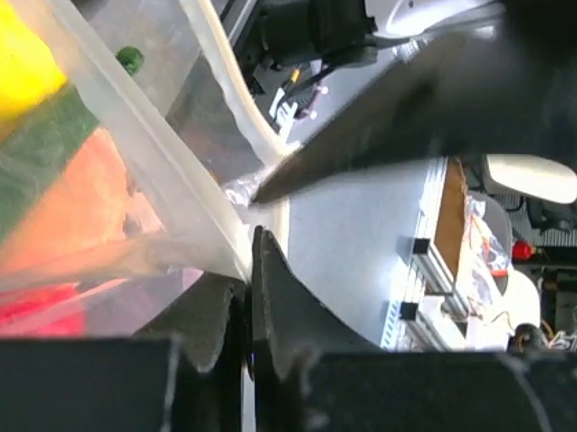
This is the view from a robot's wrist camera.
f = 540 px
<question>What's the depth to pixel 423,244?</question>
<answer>Approx. 895 mm</answer>
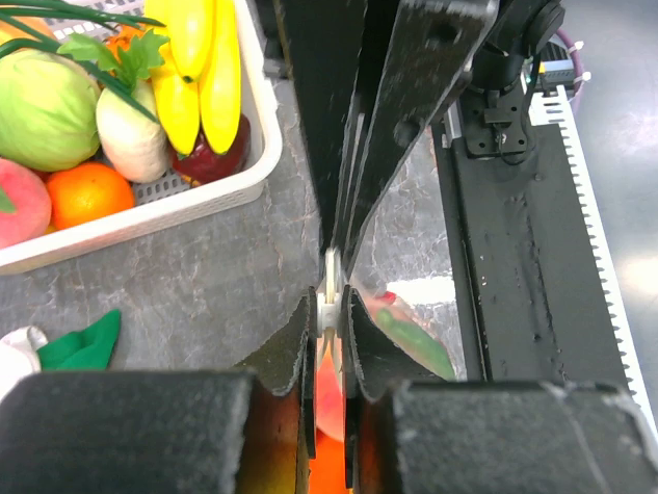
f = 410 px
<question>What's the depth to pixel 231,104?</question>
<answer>Approx. 335 mm</answer>
